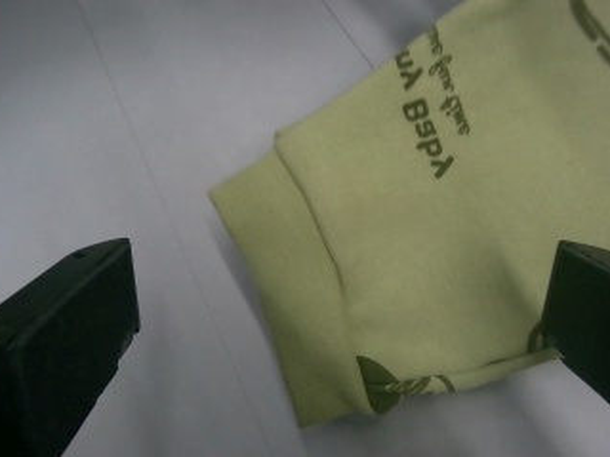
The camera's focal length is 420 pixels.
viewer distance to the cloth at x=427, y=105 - 4.4in
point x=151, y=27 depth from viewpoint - 6.9in
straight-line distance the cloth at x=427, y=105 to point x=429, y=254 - 1.6in
